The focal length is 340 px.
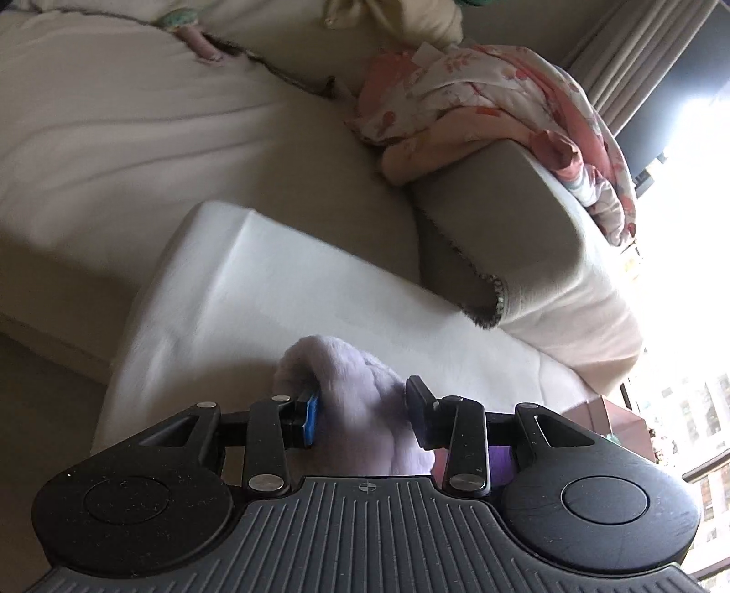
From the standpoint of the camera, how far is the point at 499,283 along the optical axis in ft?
0.83

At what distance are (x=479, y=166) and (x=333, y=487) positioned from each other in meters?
0.45

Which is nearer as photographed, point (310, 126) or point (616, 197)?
point (616, 197)

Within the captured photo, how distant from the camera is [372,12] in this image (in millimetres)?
499

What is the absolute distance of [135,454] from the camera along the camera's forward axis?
0.06m

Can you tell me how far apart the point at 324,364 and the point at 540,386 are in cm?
28.9

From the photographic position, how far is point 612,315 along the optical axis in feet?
0.99

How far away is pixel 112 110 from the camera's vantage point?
10.69 inches

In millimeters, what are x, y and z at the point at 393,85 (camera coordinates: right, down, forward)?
(48, -385, 521)

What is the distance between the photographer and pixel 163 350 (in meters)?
0.14

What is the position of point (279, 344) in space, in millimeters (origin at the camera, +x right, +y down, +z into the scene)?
(-48, 23, 184)

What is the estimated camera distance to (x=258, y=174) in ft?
1.16

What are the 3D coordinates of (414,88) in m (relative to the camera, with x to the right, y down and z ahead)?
(0.075, -0.338, 0.461)

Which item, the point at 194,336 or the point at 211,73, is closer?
the point at 194,336

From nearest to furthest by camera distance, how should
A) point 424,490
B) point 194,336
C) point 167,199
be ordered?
1. point 424,490
2. point 194,336
3. point 167,199

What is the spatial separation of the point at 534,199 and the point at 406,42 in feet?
1.55

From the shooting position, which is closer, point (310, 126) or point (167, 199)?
point (167, 199)

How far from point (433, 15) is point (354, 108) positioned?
274mm

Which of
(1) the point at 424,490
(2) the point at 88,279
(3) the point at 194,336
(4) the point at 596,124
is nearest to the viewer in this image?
(1) the point at 424,490

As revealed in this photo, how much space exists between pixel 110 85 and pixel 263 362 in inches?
17.47

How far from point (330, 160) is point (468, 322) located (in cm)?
30.9

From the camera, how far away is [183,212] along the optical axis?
10.93 inches

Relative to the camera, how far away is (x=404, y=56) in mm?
528
